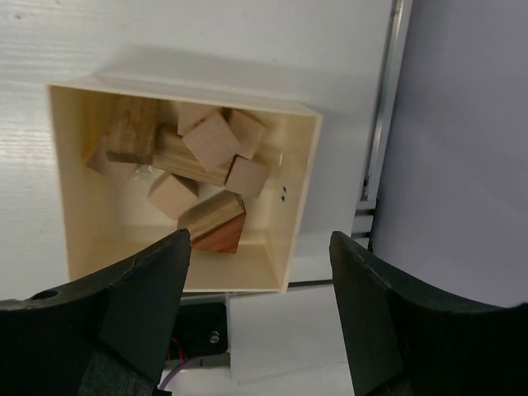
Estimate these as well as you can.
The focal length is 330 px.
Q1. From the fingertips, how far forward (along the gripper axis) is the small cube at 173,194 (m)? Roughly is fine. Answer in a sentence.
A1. Ignoring sideways offset, the small cube at 173,194 is ahead of the fingertips along the tool axis by 0.09 metres.

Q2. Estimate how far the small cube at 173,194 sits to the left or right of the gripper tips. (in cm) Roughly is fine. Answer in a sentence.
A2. With respect to the gripper tips, the lateral displacement of the small cube at 173,194 is 7 centimetres left.

